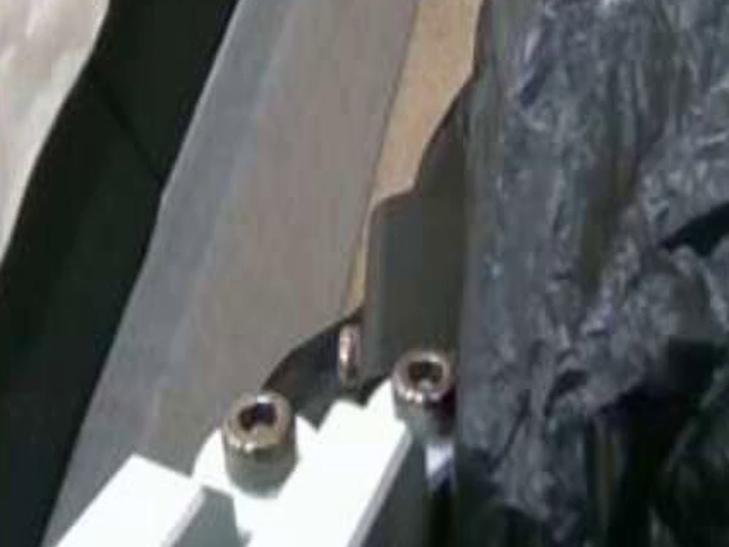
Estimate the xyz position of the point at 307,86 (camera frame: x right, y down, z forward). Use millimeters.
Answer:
(-42, -105, 619)

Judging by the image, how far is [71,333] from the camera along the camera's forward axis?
456mm

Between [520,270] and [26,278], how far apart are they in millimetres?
389

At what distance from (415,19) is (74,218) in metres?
0.446

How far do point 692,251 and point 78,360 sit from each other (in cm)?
42.7

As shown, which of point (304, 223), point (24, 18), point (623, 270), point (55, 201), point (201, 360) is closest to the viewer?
point (623, 270)

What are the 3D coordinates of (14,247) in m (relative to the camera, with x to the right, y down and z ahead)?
(-0.168, -0.010, 0.414)

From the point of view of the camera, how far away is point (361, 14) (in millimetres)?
703

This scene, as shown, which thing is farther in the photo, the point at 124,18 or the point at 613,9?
the point at 124,18

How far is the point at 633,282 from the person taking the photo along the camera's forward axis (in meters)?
0.076

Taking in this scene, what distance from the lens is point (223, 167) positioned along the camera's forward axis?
53.9 cm

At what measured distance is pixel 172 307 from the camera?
49.6cm

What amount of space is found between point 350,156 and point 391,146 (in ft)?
0.244

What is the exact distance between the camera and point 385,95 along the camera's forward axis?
2.468ft

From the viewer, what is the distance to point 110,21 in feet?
1.560

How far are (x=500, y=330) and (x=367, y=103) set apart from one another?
0.645 meters

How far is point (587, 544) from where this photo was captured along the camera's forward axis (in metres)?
0.075

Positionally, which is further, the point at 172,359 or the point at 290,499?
the point at 172,359

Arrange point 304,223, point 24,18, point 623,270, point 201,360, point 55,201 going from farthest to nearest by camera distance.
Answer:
point 304,223, point 201,360, point 55,201, point 24,18, point 623,270

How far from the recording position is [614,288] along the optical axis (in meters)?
0.076

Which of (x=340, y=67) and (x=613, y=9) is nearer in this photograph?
(x=613, y=9)

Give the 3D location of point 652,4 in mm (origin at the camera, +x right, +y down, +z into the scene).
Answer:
(30, -21, 84)

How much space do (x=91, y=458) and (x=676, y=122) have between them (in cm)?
42.4
